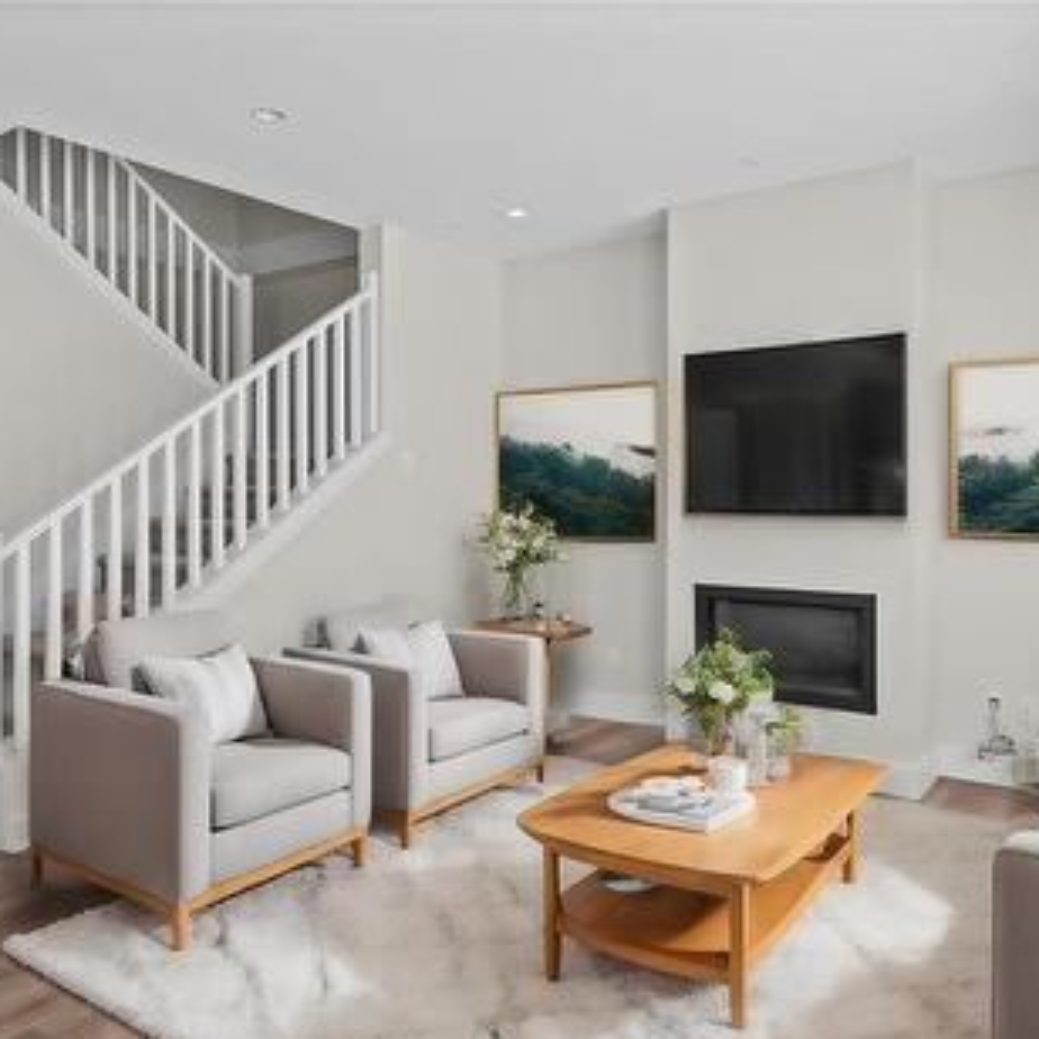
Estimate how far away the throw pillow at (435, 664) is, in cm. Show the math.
Opposite edges: (424, 622), (447, 698)
True size ≈ 35.9 cm
Size in pixels = √((447 − 424)² + (698 − 622)²) = 79 px
Focal length ≈ 1050 px
Distance = focal length × true size ÷ size in pixels = 1050 × 35.9 ÷ 79 = 477.2 cm
